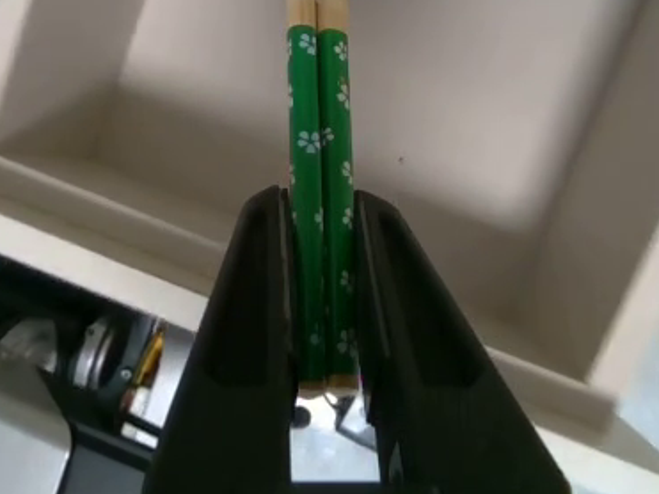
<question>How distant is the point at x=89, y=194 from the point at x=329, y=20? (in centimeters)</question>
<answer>19.4 cm</answer>
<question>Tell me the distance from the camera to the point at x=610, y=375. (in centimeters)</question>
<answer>28.5 cm</answer>
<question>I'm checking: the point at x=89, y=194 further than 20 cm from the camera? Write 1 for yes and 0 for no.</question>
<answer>1</answer>
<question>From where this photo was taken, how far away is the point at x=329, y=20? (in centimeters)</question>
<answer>14.1 cm</answer>
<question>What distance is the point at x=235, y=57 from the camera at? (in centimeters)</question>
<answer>41.0 cm</answer>
